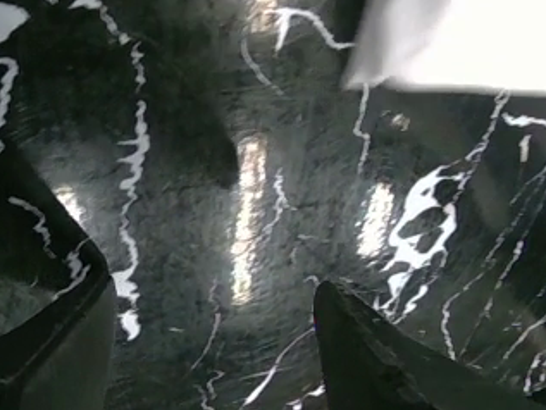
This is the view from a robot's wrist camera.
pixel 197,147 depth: 13.4 cm
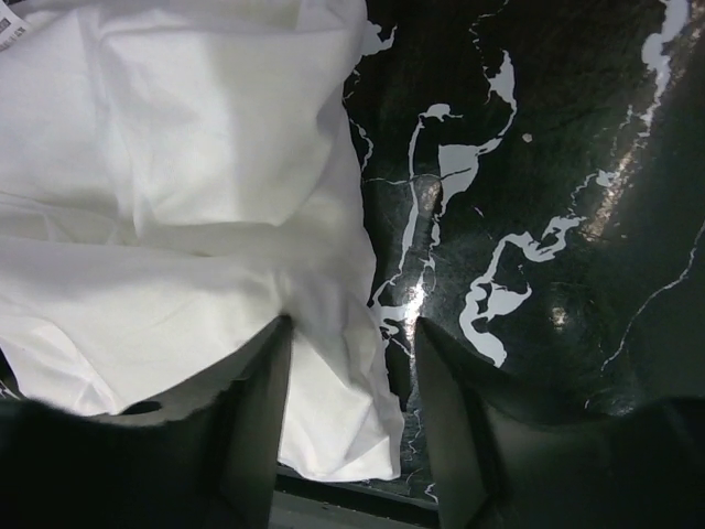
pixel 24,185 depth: 16.2 cm
